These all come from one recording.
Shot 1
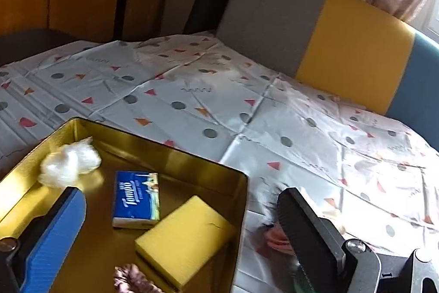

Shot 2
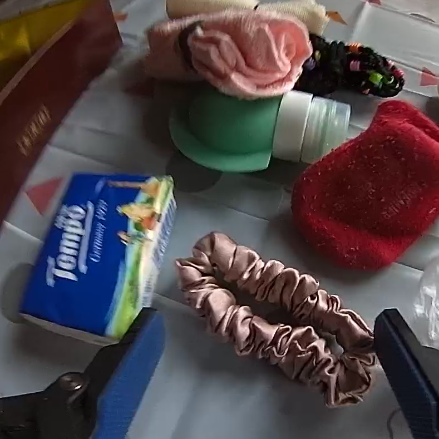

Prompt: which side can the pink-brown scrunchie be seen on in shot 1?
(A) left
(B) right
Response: (A) left

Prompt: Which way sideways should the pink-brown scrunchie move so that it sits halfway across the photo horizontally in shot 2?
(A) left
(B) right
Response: (A) left

